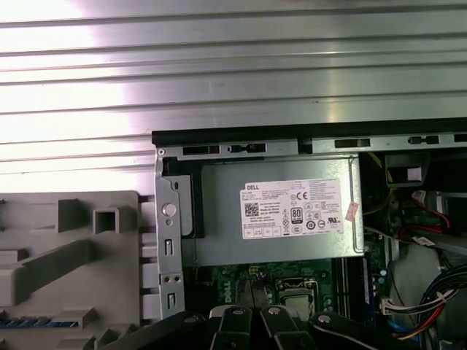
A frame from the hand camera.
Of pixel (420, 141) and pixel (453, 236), pixel (453, 236) is lower.
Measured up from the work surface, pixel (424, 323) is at 6.0 centimetres.
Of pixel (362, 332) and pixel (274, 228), pixel (362, 332) is higher.
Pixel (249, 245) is 15.4 centimetres above the work surface.
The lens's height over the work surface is 37.5 centimetres.
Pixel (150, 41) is 0.0 centimetres above the work surface.
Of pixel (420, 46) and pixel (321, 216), pixel (321, 216) is higher.
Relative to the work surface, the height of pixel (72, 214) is 1.5 centimetres.
